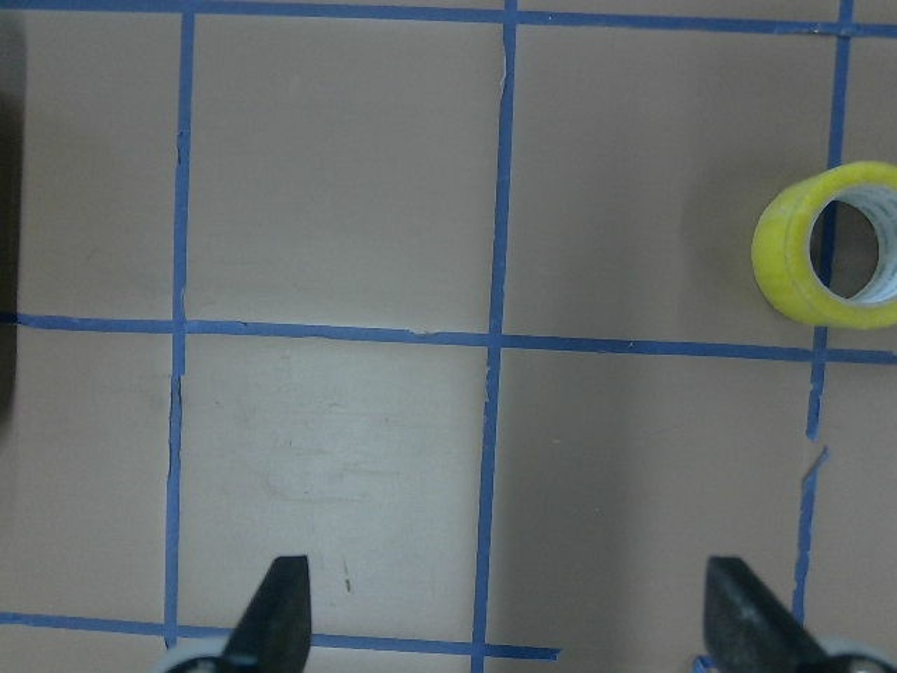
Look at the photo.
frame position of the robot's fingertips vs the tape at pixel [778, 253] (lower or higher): Lower.
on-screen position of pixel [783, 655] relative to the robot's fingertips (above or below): Below.
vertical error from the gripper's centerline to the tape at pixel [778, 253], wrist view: 83 millimetres up.
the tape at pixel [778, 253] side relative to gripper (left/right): Right.
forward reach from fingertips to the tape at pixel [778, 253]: 295 millimetres.
